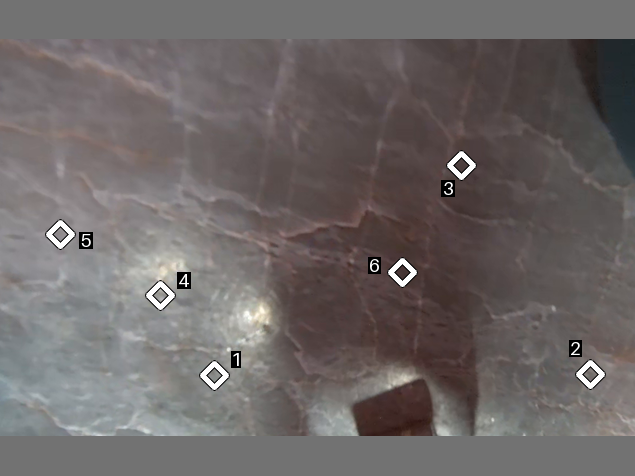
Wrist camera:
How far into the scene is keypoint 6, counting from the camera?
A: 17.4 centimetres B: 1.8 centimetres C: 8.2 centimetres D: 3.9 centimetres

C

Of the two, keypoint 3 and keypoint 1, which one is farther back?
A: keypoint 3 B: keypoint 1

B

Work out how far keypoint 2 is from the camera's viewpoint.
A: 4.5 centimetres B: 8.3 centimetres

B

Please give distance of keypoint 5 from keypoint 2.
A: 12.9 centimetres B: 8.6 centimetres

A

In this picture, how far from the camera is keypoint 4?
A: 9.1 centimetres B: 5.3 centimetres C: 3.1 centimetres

A

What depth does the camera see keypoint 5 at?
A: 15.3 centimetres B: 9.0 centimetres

B

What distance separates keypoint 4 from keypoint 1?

2.2 centimetres.

